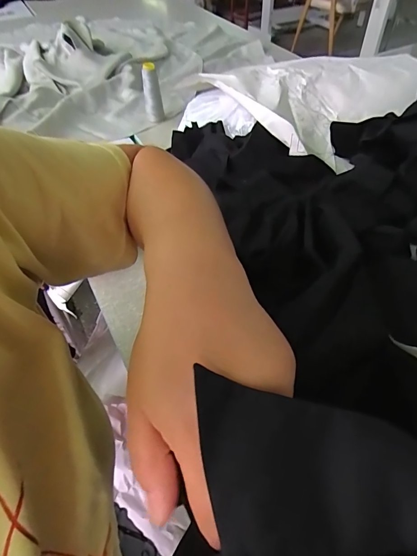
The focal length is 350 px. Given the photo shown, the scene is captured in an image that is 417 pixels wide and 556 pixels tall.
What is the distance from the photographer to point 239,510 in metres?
0.133

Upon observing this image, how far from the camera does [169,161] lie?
302mm

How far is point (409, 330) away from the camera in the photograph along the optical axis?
0.326 metres

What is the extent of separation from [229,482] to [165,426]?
1.51 inches

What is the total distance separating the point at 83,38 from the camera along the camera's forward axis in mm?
961

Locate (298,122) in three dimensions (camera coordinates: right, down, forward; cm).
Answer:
(13.8, -23.8, 54.0)

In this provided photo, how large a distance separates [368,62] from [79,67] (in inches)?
28.12

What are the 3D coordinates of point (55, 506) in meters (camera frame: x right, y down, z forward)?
(-0.095, 0.142, 0.219)

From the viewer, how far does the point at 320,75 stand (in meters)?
0.572

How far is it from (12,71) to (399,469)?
120.4cm

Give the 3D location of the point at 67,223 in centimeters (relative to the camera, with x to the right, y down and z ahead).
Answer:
(-9.8, -3.8, 24.6)

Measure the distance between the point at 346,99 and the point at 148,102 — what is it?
0.419 metres

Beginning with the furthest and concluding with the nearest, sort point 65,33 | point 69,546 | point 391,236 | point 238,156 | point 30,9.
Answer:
point 30,9 > point 65,33 > point 238,156 > point 391,236 > point 69,546

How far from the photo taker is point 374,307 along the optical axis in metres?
0.309

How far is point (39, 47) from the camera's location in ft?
3.143

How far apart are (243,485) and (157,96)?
0.803m

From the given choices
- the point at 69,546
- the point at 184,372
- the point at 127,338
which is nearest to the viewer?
the point at 184,372

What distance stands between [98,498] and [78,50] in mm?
1053

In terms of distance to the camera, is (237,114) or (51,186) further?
(237,114)

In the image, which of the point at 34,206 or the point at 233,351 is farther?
the point at 34,206

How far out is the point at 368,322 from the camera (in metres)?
0.290

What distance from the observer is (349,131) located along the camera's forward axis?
52.5cm

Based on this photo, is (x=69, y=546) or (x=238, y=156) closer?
(x=69, y=546)
